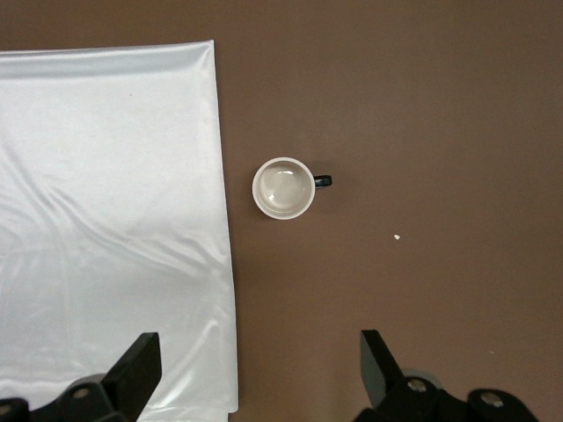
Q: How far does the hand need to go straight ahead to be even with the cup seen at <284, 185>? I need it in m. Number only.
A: 0.438
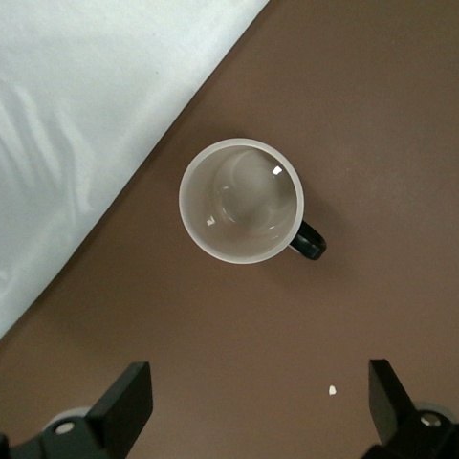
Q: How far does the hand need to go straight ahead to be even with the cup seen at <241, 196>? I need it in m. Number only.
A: 0.205
